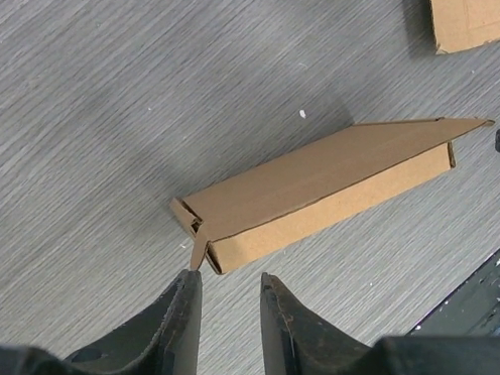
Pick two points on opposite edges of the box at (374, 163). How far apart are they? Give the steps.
Real span ~ 13.7 cm
Endpoints: (194, 238), (481, 120)
Span in pixels = sqrt((481 - 194)**2 + (238 - 120)**2) = 310 px
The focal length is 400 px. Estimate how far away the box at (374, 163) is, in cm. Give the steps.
Depth = focal length * real span / span in pixels = 400 * 13.7 / 310 = 17.7 cm
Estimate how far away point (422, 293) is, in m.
0.311
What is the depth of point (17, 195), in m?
0.222
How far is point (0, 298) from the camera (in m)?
0.231
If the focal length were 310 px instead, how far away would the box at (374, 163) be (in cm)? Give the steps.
Depth = focal length * real span / span in pixels = 310 * 13.7 / 310 = 13.7 cm
